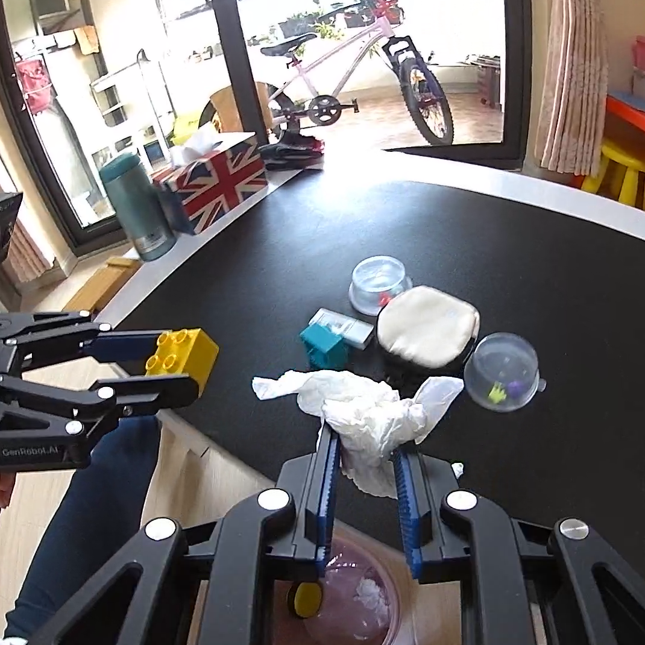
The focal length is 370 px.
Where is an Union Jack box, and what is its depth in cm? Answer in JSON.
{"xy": [211, 185], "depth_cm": 47.5}
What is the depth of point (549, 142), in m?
1.117
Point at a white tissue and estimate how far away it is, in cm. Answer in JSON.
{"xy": [368, 415], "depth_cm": 11.8}
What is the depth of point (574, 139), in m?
1.041
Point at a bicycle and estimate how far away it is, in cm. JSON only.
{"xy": [425, 99], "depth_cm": 144.4}
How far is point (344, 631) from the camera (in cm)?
47.0
